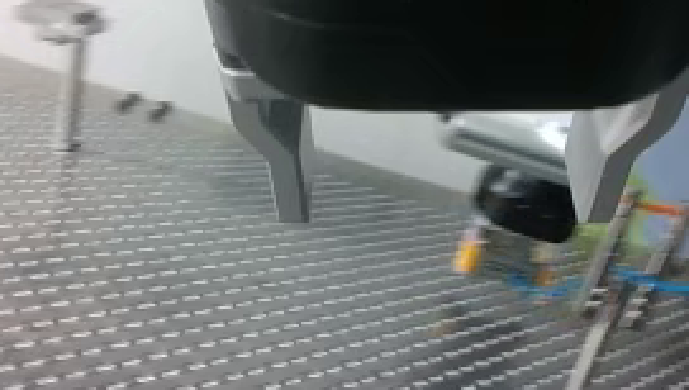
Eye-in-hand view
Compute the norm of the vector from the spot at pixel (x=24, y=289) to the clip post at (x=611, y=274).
30 centimeters
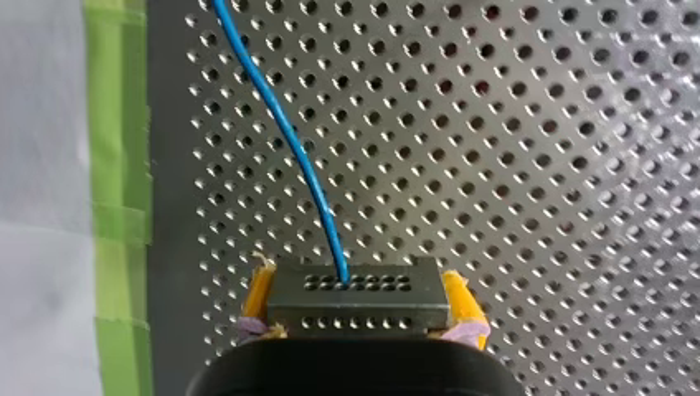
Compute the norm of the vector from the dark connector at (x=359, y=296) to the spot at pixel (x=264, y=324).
2 centimeters
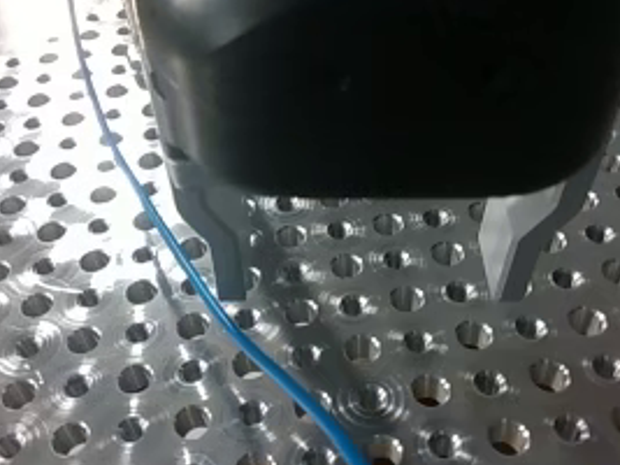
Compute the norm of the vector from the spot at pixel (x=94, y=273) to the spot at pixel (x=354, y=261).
7 centimeters
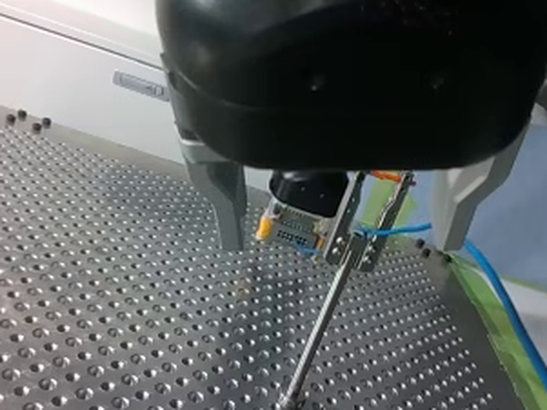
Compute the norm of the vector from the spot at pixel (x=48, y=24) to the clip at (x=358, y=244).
99 centimeters
